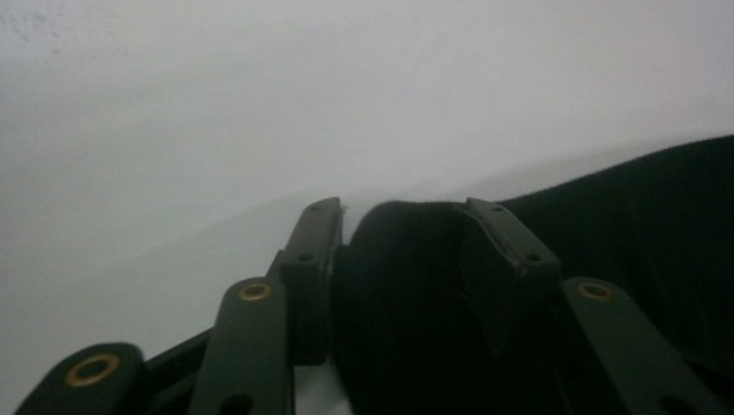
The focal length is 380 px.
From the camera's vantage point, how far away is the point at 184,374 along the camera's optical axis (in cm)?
6.5

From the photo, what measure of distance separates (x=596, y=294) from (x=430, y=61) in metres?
0.119

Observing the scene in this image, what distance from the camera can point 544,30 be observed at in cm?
19.0

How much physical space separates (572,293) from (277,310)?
5.4cm

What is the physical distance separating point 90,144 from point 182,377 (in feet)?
0.263

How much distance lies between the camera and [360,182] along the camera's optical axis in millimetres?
125

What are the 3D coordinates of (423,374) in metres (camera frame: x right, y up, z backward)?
(0.013, -0.039, -0.087)

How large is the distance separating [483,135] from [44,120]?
5.70 inches

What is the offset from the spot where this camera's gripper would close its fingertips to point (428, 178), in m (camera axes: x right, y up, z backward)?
(0.012, 0.017, -0.018)

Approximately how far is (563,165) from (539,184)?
2.1 cm

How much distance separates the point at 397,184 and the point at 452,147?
0.029m

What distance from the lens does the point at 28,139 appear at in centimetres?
10.4

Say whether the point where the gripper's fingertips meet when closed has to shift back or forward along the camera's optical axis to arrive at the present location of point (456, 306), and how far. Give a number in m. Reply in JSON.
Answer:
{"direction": "back", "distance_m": 0.020}

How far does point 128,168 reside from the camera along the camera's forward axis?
0.352 ft

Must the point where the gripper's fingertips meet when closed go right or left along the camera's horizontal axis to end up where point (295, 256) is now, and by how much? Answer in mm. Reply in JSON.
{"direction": "left", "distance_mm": 24}

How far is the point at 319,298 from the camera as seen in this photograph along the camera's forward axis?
74 millimetres

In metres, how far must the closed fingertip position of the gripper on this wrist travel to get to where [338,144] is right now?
0.038

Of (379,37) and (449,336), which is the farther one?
(379,37)

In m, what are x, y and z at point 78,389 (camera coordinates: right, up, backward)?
(-0.039, -0.025, -0.050)

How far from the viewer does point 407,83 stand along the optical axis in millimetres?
149

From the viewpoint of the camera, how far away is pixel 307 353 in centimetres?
7.6

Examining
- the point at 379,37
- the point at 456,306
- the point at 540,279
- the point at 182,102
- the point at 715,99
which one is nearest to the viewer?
the point at 540,279

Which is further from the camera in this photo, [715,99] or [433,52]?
[715,99]

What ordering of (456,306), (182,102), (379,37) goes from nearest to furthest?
(456,306) → (182,102) → (379,37)

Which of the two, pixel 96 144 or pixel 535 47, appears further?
pixel 535 47

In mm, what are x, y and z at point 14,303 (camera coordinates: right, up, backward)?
(-82, -22, -87)

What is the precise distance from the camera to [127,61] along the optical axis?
0.123 m
